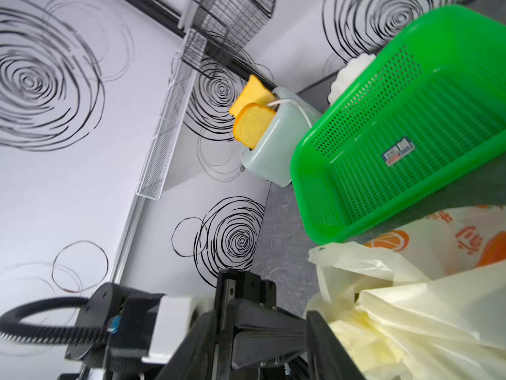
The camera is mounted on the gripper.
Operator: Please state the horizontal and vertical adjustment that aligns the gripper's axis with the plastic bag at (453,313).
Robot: right 10.6 centimetres; down 2.1 centimetres
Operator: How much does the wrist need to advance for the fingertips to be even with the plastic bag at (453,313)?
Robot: 2.0 centimetres
